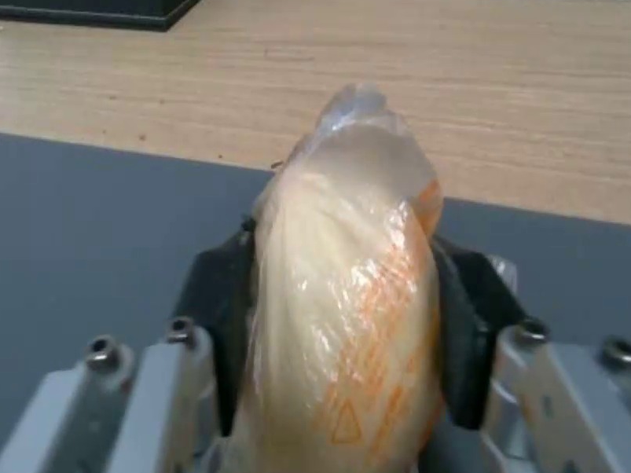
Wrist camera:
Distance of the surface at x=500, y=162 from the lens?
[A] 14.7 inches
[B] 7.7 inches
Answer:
[B] 7.7 inches
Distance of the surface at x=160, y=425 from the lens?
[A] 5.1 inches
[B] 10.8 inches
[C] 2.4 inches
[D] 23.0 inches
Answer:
[C] 2.4 inches
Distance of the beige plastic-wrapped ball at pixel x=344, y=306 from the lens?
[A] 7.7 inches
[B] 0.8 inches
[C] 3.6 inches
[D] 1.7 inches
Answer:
[C] 3.6 inches
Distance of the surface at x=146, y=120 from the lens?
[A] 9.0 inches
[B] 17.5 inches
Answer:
[A] 9.0 inches
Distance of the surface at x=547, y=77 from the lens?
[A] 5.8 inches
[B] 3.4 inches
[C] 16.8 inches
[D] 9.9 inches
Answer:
[D] 9.9 inches
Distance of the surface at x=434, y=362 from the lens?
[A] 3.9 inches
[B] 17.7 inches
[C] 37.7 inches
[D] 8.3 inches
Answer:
[A] 3.9 inches
